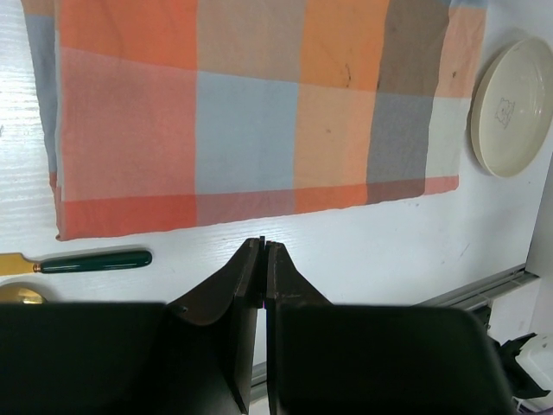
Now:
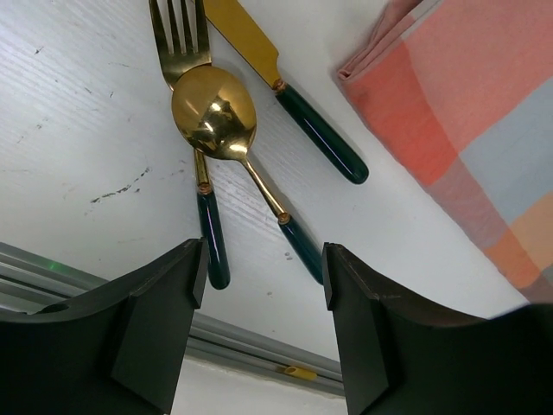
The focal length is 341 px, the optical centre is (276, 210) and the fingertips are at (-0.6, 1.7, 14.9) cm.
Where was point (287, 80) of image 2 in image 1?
[40, 259]
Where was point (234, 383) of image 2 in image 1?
out of view
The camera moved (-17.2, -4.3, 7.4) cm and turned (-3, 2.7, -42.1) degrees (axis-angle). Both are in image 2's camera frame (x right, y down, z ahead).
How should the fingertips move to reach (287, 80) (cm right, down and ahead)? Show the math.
Same point in image 1: (40, 259)
Lens distortion: small
Corrected for the turn = (40, 259) rotated by (3, -2.7, 42.1) degrees = (51, 61)
Shift in x = 51 − 287 = -236 px
Pixels from centre = 51 − 276 = -225 px
Depth = (focal length × move right − pixels from centre × move ahead) ÷ shift = (341 × (-17.2) − (-225) × 7.4) ÷ (-236) = (-5865.2 − (-1665)) ÷ (-236) = -4200.2 ÷ (-236) = 17.8 cm
Right of the camera = (x − centre x) × depth ÷ focal length = (287 − 276) × 17.8 ÷ 341 = 0.6 cm
Down from the camera = (y − centre y) × depth ÷ focal length = (80 − 210) × 17.8 ÷ 341 = -6.8 cm
Offset = (right, down, depth) − fingertips = (0.6, -6.8, 17.8) − (-0.6, 1.7, 14.9) = (1.2, -8.5, 2.9) cm
Between the fingers? no
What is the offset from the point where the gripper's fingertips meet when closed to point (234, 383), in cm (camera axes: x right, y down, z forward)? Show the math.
Same point in image 1: out of view, so can't triangulate
Depth ≈ 32.6 cm
Right of the camera ≈ -4.1 cm
Down from the camera ≈ 16.7 cm
Offset = (right, down, depth) − fingertips = (-4.1, 16.7, 32.6) − (-0.6, 1.7, 14.9) = (-3.5, 15.0, 17.7) cm
Between the fingers? no
